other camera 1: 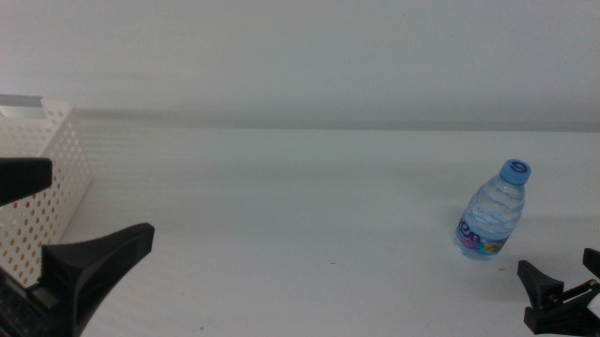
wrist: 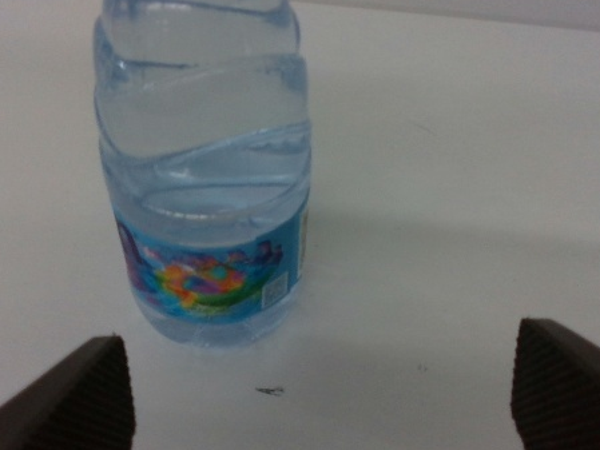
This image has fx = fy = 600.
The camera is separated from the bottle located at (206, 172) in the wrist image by 17 centimetres.
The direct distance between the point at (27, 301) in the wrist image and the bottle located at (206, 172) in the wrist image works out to 11 centimetres.
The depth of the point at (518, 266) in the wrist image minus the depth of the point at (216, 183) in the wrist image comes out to 9 centimetres.
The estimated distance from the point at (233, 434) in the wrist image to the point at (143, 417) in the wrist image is 3 centimetres.
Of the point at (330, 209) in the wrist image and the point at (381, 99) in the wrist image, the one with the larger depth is the point at (381, 99) in the wrist image.
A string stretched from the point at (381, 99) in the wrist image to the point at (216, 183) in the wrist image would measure 21 centimetres.
